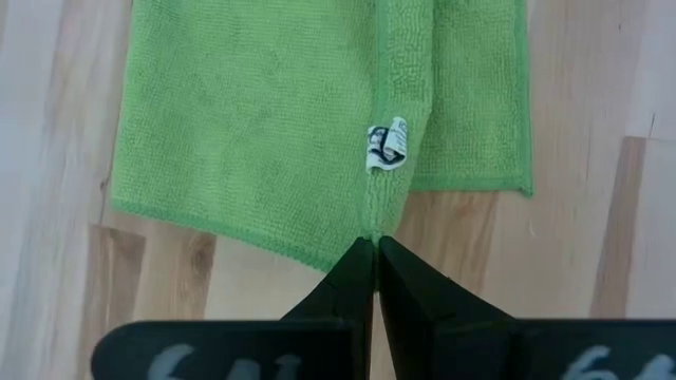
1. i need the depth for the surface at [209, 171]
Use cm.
17.3
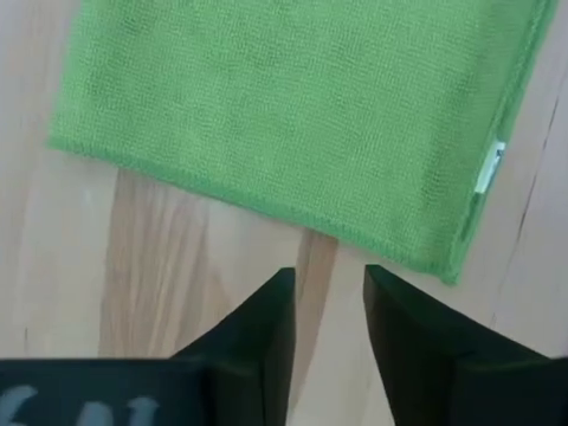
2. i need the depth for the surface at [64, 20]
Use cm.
18.1
